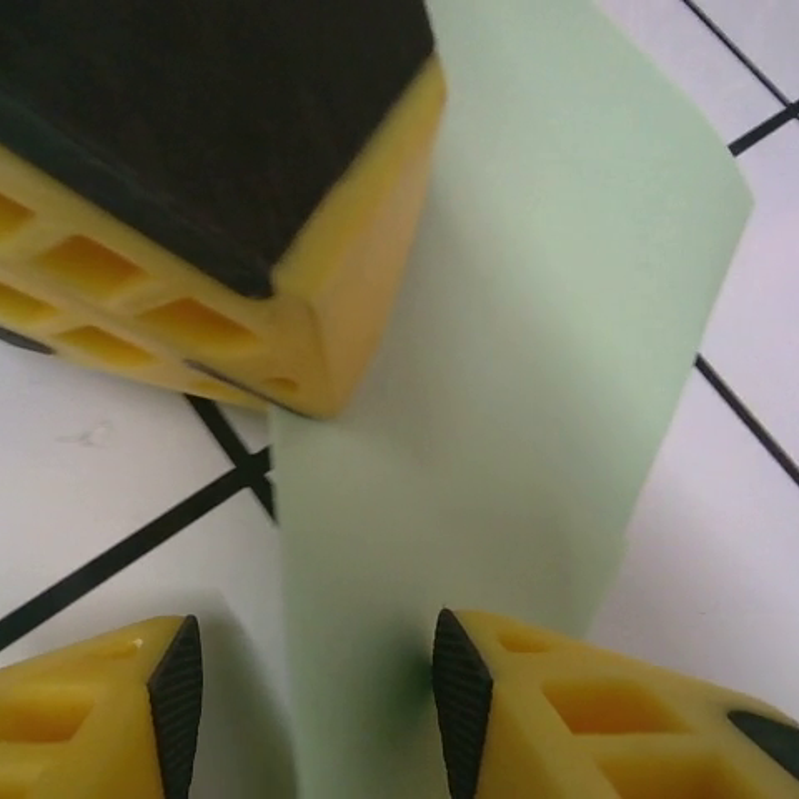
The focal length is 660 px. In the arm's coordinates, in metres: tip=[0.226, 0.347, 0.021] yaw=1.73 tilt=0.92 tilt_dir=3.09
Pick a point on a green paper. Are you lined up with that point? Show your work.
Green paper: pixel (478, 478)
Going straight down, the gripper lands at: (304, 654)
Offset right in the picture ≈ 0.033 m
Offset up in the picture ≈ 0.031 m
Picture right, in the arm's axes = (cos(yaw), sin(yaw)) = (cos(1.73), sin(1.73)) = (-0.159, 0.987)
Picture up, in the arm's axes = (-sin(yaw), cos(yaw)) = (-0.987, -0.159)
Move = offset right × picture right + offset up × picture up = 0.033 × (-0.159, 0.987) + 0.031 × (-0.987, -0.159) = (-0.036, 0.028) m
Goal = tip + move = (0.226, 0.347) + (-0.036, 0.028) = (0.190, 0.375) m
Length of the move = √((-0.036)² + 0.028²) = 0.046 m
Lined up (within 0.02 m)? 0.046 ≥ 0.02, so no
